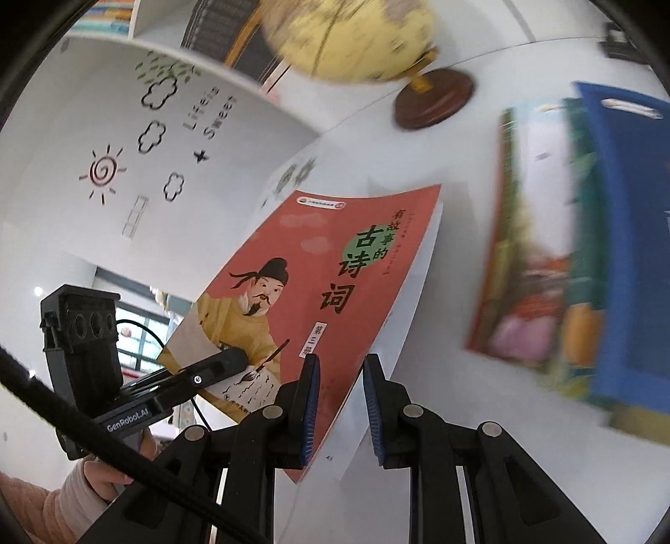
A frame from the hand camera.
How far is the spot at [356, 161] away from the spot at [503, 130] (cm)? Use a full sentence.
A straight line from the spot at [356, 161] to the spot at [503, 130] would be 23.6 centimeters long.

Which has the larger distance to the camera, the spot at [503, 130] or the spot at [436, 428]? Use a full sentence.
In terms of distance to the camera, between the spot at [503, 130] and the spot at [436, 428] the larger belongs to the spot at [503, 130].

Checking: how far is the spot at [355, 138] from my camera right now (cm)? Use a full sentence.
The distance between the lens and the spot at [355, 138] is 38.4 centimeters.

